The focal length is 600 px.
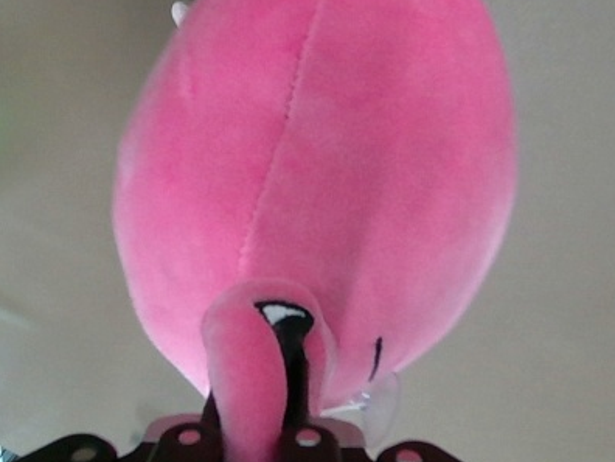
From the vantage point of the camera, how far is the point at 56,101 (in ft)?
2.036

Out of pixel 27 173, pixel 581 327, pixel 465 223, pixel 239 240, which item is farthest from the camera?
pixel 27 173

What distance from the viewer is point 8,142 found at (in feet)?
2.251

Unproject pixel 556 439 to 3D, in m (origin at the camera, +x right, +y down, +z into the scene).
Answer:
(0.293, 0.244, 0.725)

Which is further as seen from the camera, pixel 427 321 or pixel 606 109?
pixel 606 109

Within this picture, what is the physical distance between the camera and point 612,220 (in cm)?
50.9

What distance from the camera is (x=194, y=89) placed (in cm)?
16.5

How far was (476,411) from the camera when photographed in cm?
73.8

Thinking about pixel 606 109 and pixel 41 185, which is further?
pixel 41 185

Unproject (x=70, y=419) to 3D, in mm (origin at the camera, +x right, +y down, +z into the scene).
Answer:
(-442, 350, 1138)

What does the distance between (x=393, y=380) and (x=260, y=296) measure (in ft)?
0.264

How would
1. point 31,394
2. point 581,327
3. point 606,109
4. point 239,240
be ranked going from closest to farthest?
point 239,240, point 606,109, point 581,327, point 31,394

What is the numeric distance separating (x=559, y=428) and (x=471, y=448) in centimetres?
12.6

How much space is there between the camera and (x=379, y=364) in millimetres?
170

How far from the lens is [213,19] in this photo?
17.1cm

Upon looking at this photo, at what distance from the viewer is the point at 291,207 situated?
0.156m

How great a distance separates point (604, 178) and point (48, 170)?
58.4 centimetres

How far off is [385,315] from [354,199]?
3.2 centimetres

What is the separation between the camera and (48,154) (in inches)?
26.72

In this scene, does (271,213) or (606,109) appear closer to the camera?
(271,213)

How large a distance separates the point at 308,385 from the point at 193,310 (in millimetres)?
40

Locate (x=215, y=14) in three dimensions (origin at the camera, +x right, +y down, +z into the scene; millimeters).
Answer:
(-27, -63, 172)
